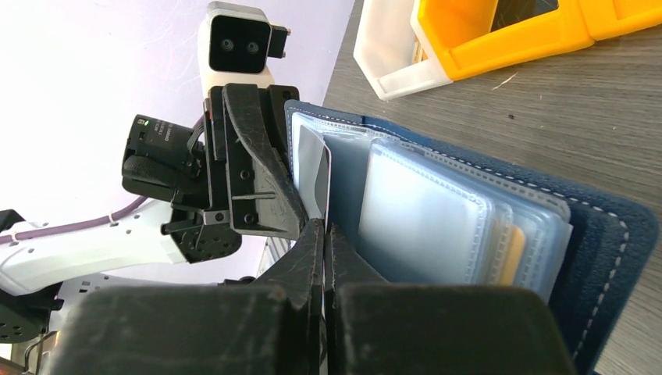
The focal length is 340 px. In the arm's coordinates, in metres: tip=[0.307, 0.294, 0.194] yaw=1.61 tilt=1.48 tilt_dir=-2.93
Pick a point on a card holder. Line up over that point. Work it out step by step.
Card holder: at (614, 224)
Going straight down, the gripper lands at: (563, 275)
Gap right in the image ≈ 0.096 m
Gap up in the image ≈ -0.030 m (measured parallel to the ground, though from here the point appears above the landing spot)
Image right, in the arm's axes = (cos(yaw), sin(yaw)) = (cos(1.61), sin(1.61)) = (-0.039, 0.999)
Image up, in the arm's axes = (-sin(yaw), cos(yaw)) = (-0.999, -0.039)
Move = gap right * image right + gap up * image up = 0.096 * (-0.039, 0.999) + (-0.030) * (-0.999, -0.039) = (0.026, 0.097) m
Goal = tip + move = (0.307, 0.294) + (0.026, 0.097) = (0.333, 0.391) m
Distance to move = sqrt(0.026^2 + 0.097^2) = 0.100 m
Already lined up (within 0.02 m)? 0.100 >= 0.02, so no
